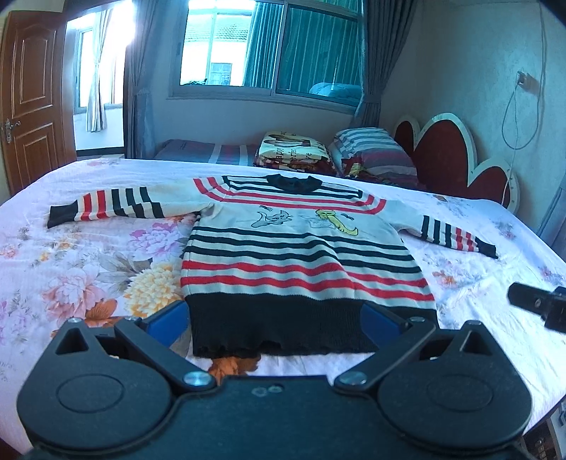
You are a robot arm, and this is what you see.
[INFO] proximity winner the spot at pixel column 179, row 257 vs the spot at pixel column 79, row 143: the spot at pixel column 179, row 257
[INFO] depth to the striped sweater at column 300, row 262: 16.9 in
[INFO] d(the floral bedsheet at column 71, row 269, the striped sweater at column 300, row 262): 14.9 in
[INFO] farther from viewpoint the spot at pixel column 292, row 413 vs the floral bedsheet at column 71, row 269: the floral bedsheet at column 71, row 269
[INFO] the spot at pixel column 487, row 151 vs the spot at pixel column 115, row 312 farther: the spot at pixel column 487, row 151
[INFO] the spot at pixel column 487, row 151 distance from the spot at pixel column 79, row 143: 174.3 in
